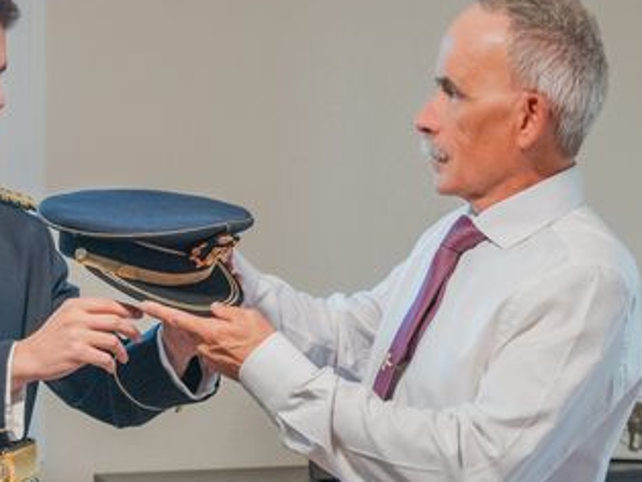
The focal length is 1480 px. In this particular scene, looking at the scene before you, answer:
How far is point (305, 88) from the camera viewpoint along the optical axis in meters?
3.63

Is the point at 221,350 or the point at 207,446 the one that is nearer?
the point at 221,350

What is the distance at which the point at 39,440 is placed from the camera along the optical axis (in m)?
3.38

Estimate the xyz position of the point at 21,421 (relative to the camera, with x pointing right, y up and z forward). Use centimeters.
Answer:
(-40, -24, 193)

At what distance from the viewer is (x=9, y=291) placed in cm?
210

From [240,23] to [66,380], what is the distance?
1.55 meters

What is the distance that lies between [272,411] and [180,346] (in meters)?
0.31

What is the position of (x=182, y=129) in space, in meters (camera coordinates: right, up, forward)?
(-0.33, 0.27, 3.52)

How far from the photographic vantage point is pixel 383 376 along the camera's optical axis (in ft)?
6.62

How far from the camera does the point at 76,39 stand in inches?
134

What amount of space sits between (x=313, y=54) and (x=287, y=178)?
31cm

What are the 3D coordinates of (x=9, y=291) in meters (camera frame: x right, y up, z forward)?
(-0.45, -0.07, 2.10)

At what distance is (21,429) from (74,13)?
1665mm

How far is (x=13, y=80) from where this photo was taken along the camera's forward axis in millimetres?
3374

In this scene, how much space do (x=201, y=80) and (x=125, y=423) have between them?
150cm

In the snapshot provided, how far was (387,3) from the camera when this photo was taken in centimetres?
371

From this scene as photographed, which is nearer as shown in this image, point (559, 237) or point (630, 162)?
point (559, 237)

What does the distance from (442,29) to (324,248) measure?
624 millimetres

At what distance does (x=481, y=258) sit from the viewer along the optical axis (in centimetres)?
198

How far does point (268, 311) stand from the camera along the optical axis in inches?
88.1
